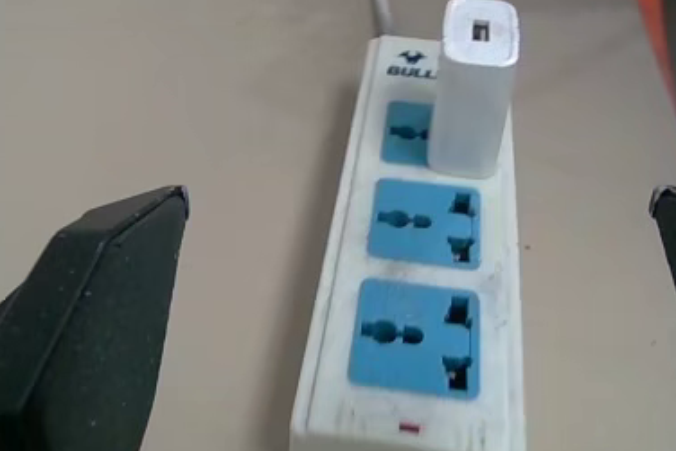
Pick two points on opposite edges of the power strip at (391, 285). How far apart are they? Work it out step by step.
Physical size ≈ 5.6 cm
Edge pixels: (320, 280), (519, 294)
Apparent size = √((519 - 320)² + (294 - 280)²) = 199 px
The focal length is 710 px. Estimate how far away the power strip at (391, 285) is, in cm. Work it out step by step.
Depth = focal length × physical size / apparent size = 710 × 5.6 / 199 = 20.0 cm
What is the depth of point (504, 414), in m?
0.175
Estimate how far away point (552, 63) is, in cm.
33.6
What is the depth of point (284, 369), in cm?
21.5
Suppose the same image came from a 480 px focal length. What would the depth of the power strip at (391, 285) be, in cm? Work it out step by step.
Depth = focal length × physical size / apparent size = 480 × 5.6 / 199 = 13.5 cm
